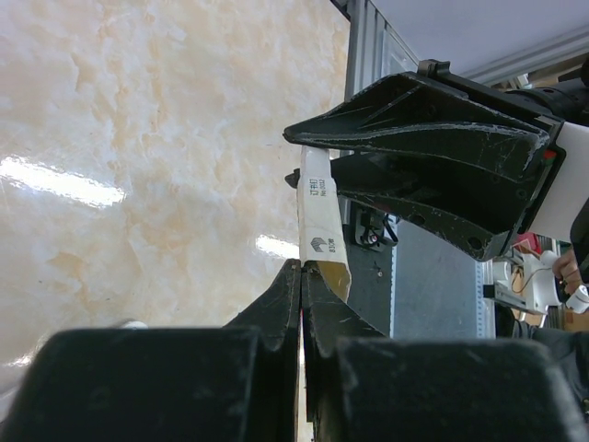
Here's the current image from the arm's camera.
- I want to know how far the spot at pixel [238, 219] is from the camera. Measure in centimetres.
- 35.0 centimetres
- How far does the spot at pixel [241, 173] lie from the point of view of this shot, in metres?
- 0.359 metres
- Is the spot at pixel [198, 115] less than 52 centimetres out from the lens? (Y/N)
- Y
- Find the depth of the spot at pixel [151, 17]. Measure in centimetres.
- 30.7 centimetres
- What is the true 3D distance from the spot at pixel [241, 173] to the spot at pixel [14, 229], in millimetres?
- 190 millimetres
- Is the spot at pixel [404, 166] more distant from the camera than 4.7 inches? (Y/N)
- Y
